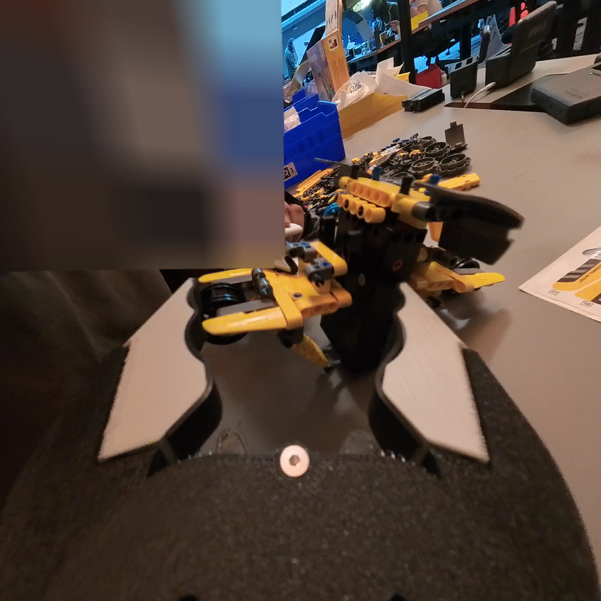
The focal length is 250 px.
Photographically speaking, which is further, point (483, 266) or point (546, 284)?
point (483, 266)

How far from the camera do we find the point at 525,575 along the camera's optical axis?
0.04 metres

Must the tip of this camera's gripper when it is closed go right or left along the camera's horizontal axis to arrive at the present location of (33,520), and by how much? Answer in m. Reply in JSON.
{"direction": "left", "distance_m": 0.050}

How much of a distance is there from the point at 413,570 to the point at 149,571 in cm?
4.1

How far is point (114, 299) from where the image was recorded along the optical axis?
0.819 ft

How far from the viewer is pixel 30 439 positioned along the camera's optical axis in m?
0.17

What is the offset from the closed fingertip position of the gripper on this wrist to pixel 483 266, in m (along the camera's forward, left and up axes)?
(0.063, -0.157, 0.014)

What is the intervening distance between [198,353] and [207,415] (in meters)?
0.03

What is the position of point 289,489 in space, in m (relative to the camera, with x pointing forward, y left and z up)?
(0.048, 0.002, -0.036)

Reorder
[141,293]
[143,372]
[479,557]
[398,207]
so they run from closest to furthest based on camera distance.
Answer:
[479,557]
[143,372]
[398,207]
[141,293]

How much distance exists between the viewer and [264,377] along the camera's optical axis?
0.764 feet

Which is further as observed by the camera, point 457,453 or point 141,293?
point 141,293

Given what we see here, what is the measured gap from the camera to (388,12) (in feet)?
10.97

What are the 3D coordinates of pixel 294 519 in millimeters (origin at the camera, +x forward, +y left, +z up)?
(44, 1, -38)

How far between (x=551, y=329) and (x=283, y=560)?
0.21 m

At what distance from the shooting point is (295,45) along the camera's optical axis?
470.9 cm

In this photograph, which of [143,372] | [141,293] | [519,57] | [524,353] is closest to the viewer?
[143,372]

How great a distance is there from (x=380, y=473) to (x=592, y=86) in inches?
20.63

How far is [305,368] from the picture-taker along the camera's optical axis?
22.0cm

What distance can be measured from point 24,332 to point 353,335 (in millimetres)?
225

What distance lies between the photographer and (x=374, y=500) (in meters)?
0.05

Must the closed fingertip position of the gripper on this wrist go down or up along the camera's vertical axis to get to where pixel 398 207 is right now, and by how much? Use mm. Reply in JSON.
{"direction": "up", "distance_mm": 30}

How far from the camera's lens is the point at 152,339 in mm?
88

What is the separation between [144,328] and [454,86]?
757mm

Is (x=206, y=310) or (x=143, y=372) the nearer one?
(x=143, y=372)

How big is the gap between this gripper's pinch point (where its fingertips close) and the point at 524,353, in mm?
150

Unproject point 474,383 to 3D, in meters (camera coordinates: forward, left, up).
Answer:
(0.073, -0.051, -0.024)
